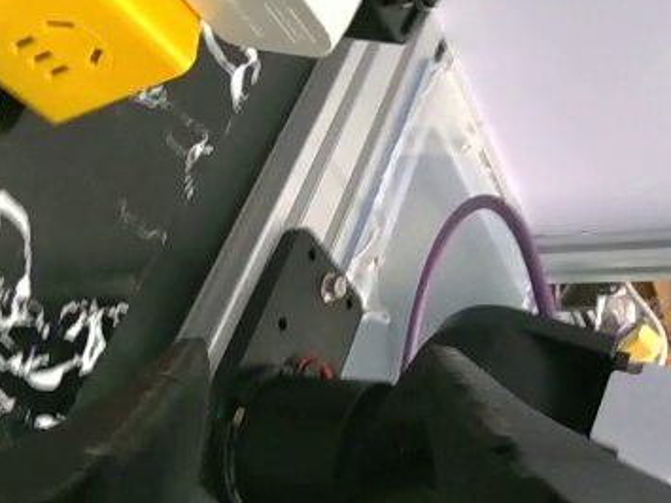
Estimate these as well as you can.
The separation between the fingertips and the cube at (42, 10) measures 12 centimetres.
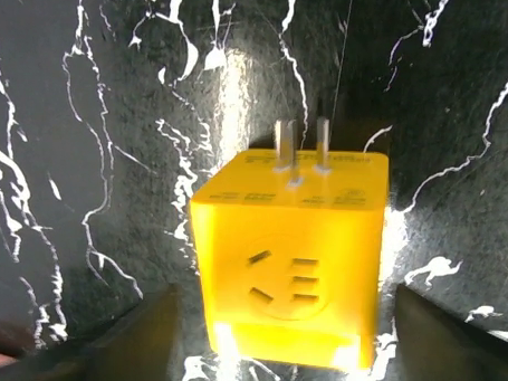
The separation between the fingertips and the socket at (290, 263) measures 2 centimetres.
